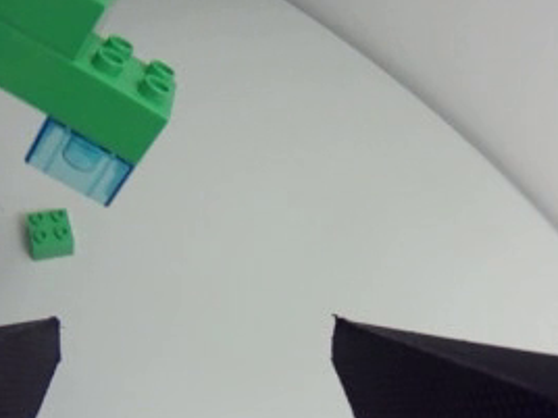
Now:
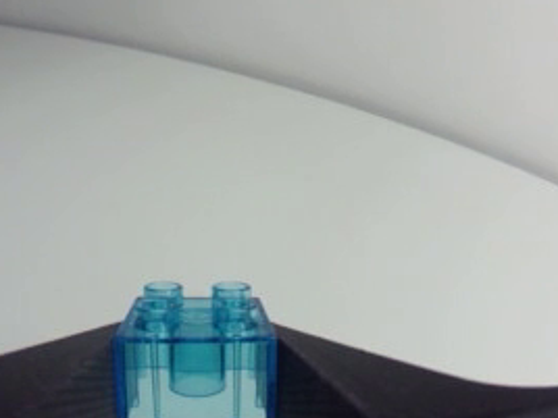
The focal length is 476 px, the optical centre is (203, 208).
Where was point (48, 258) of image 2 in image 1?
[206, 189]
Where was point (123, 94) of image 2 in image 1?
[281, 51]
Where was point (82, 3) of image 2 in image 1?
out of view
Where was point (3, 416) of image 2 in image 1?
on the gripper
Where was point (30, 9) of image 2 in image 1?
out of view
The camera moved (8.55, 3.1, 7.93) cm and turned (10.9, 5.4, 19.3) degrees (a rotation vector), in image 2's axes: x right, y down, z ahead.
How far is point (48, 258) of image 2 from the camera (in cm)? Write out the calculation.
In image 1: (206, 189)
Lens distortion: too large to triangulate
Depth by eye ~ 33.8 cm
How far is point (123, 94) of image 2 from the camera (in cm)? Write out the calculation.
In image 1: (281, 51)
Lens distortion: too large to triangulate
Depth by eye ~ 55.4 cm
